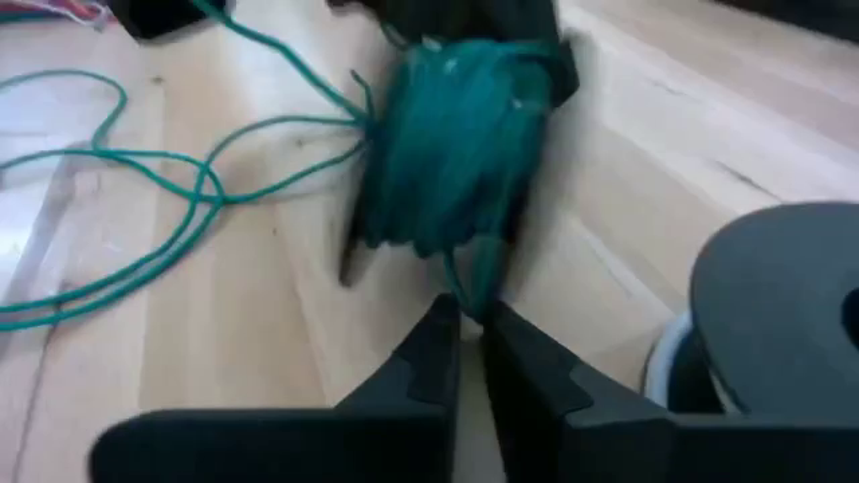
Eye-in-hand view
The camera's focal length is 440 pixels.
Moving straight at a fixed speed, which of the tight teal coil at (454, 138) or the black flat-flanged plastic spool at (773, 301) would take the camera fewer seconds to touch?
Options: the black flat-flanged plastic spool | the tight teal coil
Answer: the black flat-flanged plastic spool
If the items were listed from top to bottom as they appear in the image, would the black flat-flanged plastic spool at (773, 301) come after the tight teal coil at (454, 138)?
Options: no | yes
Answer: yes
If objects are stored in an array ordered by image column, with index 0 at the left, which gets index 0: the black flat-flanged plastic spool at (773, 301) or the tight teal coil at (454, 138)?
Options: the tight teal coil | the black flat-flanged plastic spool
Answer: the tight teal coil
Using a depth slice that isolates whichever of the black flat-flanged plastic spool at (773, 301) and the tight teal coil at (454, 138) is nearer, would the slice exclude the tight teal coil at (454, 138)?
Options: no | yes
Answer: yes
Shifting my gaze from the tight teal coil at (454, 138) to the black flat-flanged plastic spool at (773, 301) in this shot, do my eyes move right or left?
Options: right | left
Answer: right
